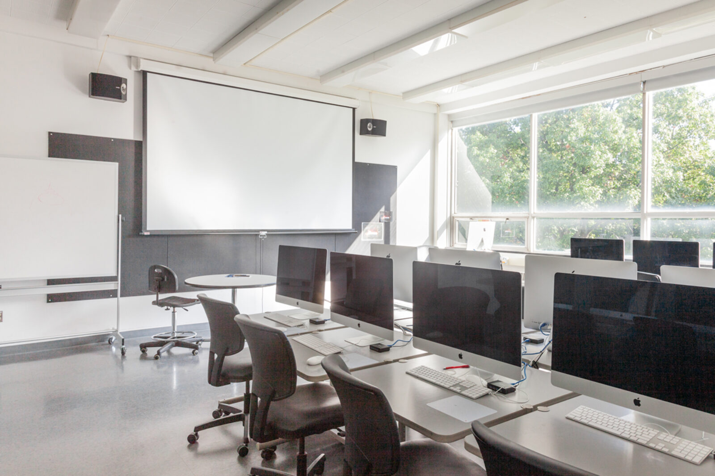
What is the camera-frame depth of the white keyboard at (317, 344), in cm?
245.3
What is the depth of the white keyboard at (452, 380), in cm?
191.0
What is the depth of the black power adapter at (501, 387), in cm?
184.6
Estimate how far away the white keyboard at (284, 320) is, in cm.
304.9
